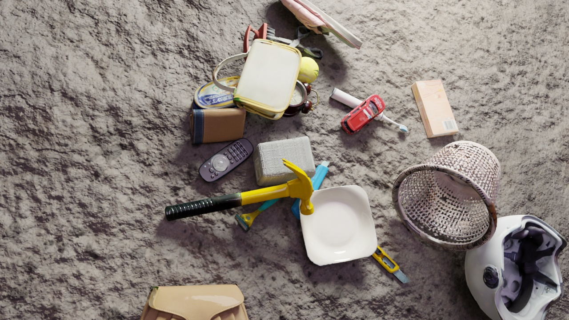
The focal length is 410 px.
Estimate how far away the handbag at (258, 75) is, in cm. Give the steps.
Edges: (215, 67), (293, 93)
True size parallel to the image plane ≈ 18.1 cm
Apparent size = √((293 − 215)² + (93 − 67)²) = 82 px
Depth = focal length × true size / apparent size = 410 × 18.1 / 82 = 90.5 cm
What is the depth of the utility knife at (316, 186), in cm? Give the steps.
Edges: (327, 161), (294, 215)
True size parallel to the image plane ≈ 14.5 cm
Apparent size = √((327 − 294)² + (215 − 161)²) = 63 px
Depth = focal length × true size / apparent size = 410 × 14.5 / 63 = 94.4 cm
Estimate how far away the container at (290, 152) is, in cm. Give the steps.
Edges: (254, 165), (313, 156)
True size parallel to the image plane ≈ 13.2 cm
Apparent size = √((313 − 254)² + (165 − 156)²) = 60 px
Depth = focal length × true size / apparent size = 410 × 13.2 / 60 = 90.2 cm
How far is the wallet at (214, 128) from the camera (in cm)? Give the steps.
Edges: (190, 126), (244, 125)
True size parallel to the image plane ≈ 11.6 cm
Apparent size = √((244 − 190)² + (126 − 125)²) = 54 px
Depth = focal length × true size / apparent size = 410 × 11.6 / 54 = 88.1 cm
